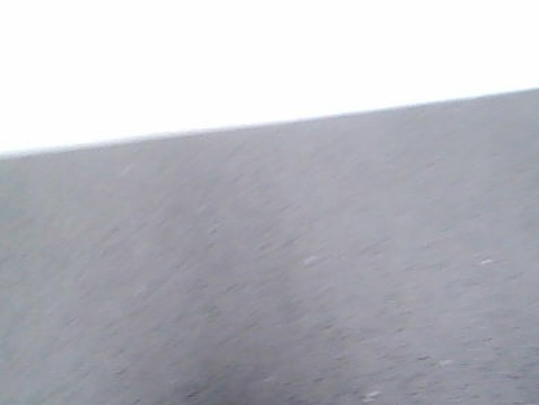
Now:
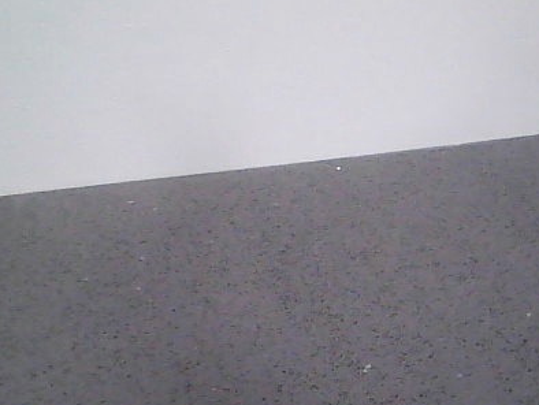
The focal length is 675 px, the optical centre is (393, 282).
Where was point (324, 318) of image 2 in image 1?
[329, 333]
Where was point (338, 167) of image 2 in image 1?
[344, 129]
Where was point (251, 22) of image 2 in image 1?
out of view
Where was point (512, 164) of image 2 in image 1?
[531, 128]
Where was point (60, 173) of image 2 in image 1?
[46, 134]
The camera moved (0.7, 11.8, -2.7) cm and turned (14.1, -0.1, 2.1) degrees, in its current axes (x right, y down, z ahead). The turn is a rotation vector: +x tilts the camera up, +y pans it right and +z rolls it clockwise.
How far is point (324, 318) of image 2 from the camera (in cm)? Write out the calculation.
Match in image 1: (329, 333)
Lens distortion: small
Corrected for the turn = (329, 333) rotated by (-14.1, 0.1, -2.1) degrees = (332, 509)
Shift in y = 509 - 318 = 191 px
Pixels from centre = 509 - 282 = 227 px
Depth = (focal length * move down - pixels from centre * move ahead) / shift = (675 * 11.8 - 227 * (-2.7)) / 191 = (7965 - (-612.9)) / 191 = 8577.9 / 191 = 44.9 cm
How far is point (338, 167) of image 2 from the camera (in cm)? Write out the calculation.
Match in image 1: (344, 129)
Lens distortion: small
Corrected for the turn = (344, 129) rotated by (-14.1, 0.1, -2.1) degrees = (344, 299)
Shift in y = 299 - 167 = 132 px
Pixels from centre = 299 - 282 = 17 px
Depth = (focal length * move down - pixels from centre * move ahead) / shift = (675 * 11.8 - 17 * (-2.7)) / 132 = (7965 - (-45.9)) / 132 = 8010.9 / 132 = 60.7 cm
